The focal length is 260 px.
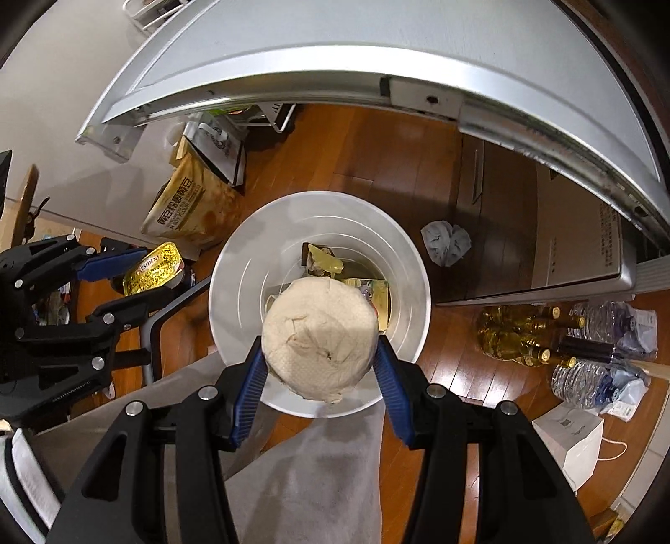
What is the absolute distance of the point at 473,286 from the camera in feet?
1.26

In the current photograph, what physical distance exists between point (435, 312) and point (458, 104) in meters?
0.73

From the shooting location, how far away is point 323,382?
0.319 ft

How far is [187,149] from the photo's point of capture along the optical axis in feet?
1.93

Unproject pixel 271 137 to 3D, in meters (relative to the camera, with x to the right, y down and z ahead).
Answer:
(-0.204, -0.578, 0.905)

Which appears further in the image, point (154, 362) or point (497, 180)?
point (154, 362)

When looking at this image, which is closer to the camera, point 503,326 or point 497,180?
point 497,180

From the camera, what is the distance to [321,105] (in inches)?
34.54

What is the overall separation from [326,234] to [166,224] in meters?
0.55

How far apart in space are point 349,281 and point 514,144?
34.4cm

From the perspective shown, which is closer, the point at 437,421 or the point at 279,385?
the point at 437,421

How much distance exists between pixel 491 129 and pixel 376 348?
101 millimetres

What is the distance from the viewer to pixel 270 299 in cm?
43.2

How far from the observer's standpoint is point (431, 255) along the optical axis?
716 mm

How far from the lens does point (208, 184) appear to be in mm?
699

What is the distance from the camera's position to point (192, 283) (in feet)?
2.97

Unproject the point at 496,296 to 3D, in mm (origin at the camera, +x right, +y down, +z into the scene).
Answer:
(218, 18, 272)
